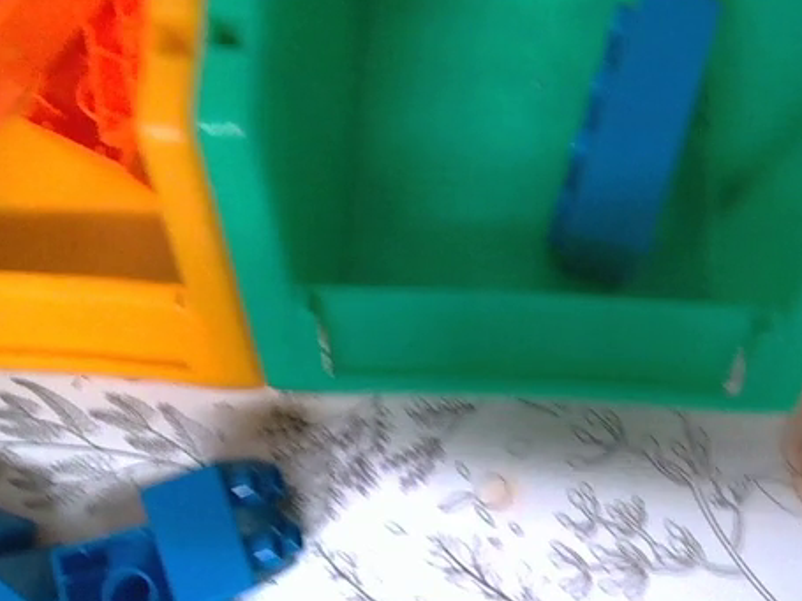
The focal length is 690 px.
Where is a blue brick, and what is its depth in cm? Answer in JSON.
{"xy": [628, 145], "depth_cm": 15.6}
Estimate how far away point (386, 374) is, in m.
0.153
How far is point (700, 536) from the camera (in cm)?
18.1
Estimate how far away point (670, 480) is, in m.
0.183
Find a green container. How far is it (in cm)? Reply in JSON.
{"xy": [393, 101], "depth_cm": 19.2}
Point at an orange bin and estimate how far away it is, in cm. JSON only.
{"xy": [36, 298], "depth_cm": 15.0}
